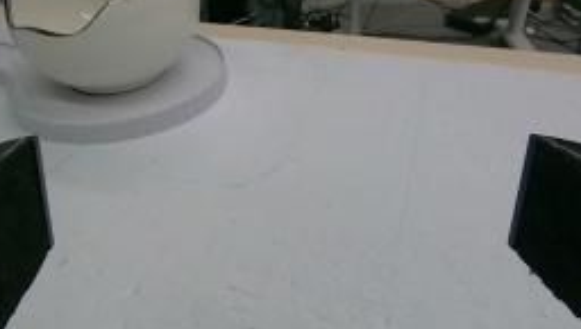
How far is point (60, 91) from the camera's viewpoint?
341 millimetres

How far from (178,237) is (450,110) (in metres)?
0.20

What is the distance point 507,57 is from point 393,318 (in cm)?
31.1

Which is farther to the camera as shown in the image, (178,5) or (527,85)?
(527,85)

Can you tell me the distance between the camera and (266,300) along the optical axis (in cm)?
21.5

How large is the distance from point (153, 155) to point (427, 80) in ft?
0.68

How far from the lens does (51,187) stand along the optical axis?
0.894 feet

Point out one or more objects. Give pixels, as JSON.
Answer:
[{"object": "white egg-shaped bowl", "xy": [103, 5]}]

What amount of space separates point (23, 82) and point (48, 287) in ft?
0.67

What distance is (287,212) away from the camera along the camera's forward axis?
25.9 cm

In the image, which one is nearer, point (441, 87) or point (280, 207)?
point (280, 207)

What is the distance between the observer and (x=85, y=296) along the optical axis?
0.699 ft

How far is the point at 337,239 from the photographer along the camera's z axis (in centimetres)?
24.4

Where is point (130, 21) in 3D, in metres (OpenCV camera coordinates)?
(-0.096, -0.086, 0.283)

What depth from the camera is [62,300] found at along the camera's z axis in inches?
8.29

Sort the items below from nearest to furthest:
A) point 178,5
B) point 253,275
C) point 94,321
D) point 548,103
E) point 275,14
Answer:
point 94,321, point 253,275, point 178,5, point 548,103, point 275,14

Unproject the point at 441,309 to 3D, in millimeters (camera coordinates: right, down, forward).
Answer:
(60, 59, 213)

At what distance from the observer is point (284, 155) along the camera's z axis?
0.30m
